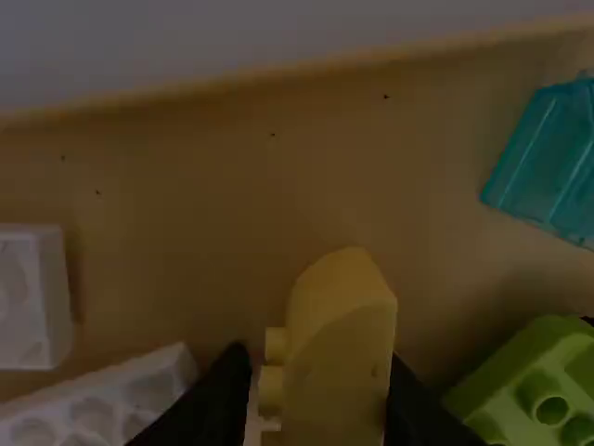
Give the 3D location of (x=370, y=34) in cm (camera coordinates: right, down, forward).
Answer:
(1.4, -4.2, 7.9)

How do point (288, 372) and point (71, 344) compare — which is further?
point (71, 344)

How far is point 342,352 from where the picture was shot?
66 millimetres

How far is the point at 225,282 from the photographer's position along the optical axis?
0.09 metres

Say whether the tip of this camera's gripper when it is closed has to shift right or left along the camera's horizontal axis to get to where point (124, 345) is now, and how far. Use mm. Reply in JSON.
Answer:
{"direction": "left", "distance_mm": 46}

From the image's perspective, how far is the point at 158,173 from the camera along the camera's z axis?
0.08 m

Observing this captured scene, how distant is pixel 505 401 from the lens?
0.08 meters

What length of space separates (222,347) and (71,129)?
0.204 feet

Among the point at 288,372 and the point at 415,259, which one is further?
the point at 415,259

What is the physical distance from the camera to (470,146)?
0.09 metres

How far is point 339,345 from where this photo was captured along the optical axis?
0.217 feet

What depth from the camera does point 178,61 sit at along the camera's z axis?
0.08 m

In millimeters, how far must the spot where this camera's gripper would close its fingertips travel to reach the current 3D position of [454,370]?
40

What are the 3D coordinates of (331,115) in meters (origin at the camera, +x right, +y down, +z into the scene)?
(0.006, -0.025, 0.082)

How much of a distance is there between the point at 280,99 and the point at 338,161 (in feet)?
0.06

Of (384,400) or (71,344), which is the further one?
(71,344)

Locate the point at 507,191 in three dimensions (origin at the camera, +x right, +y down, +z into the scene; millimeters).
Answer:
(46, -8, 82)

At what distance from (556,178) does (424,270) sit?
35 mm

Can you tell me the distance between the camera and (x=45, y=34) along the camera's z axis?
7.9 centimetres

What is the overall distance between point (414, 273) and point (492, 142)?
0.04m

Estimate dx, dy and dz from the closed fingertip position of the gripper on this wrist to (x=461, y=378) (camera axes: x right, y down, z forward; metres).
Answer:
(0.041, 0.006, 0.001)

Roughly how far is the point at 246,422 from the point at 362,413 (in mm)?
43

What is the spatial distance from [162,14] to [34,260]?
0.198 ft

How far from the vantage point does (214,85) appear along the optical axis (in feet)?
0.26
